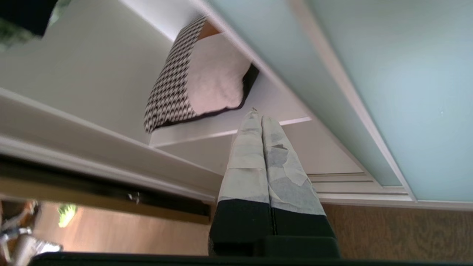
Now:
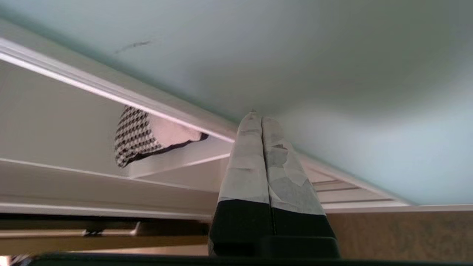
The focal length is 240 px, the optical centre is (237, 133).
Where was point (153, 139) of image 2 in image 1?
[188, 104]
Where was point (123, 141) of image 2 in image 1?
[156, 105]
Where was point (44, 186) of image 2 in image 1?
[75, 140]
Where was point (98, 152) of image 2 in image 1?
[124, 117]
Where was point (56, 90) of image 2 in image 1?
[96, 54]
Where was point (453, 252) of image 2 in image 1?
[443, 246]
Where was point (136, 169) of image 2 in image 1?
[158, 138]
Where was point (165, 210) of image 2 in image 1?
[176, 183]
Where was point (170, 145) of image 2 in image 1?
[204, 113]
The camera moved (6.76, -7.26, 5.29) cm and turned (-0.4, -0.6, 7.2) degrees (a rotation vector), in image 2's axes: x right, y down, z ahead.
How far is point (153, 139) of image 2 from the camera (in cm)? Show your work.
Match in image 1: (188, 104)
Lens distortion: small
Without the rotation = (188, 104) rotated by (0.4, 0.6, -7.2) degrees = (187, 109)
Disparity in x = 187 - 153 = 34 px
Pixels from centre = 187 - 237 = -50 px
Depth = (focal length * move right - pixels from centre * move ahead) / disparity = (240 * 6.76 - (-50) * 5.29) / 34 = (1622.4 - (-264.5)) / 34 = 1886.9 / 34 = 55.5 cm
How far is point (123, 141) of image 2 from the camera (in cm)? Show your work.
Match in image 1: (156, 105)
Lens distortion: small
Without the rotation = (156, 105) rotated by (0.4, 0.6, -7.2) degrees = (156, 114)
Disparity in x = 156 - 123 = 33 px
Pixels from centre = 156 - 237 = -81 px
Depth = (focal length * move right - pixels from centre * move ahead) / disparity = (240 * 6.76 - (-81) * 5.29) / 33 = (1622.4 - (-428.49)) / 33 = 2050.89 / 33 = 62.1 cm
